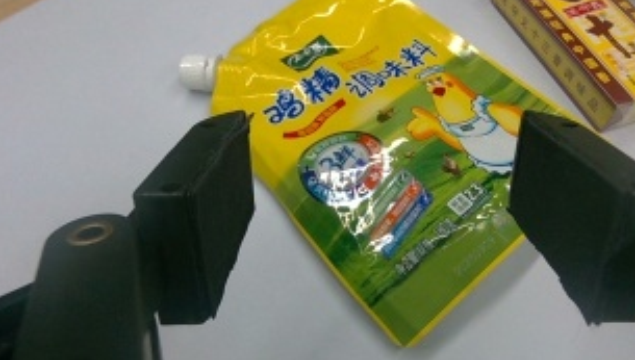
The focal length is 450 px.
> What distance is the yellow-green spouted pouch at 382,173 from the camera at? Round it.
Approximately 8 inches
> Which is further into the scene, the spot at 419,5 or the spot at 51,225?
The spot at 419,5
> Give me the range from the camera to the small red-brown box at 592,32. Round it.
Approximately 9 inches
> how about the spot at 109,92, is it farther than 5 inches from the camera
Yes
> Could you tell me how far apart the yellow-green spouted pouch at 382,173 and the small red-brown box at 592,32 really are? Round it.
Approximately 6 inches
> Does the spot at 479,123 lie farther from the camera than the spot at 236,7?
No
> So how far away from us is the spot at 61,161 in this picture? Round it.
Approximately 10 inches
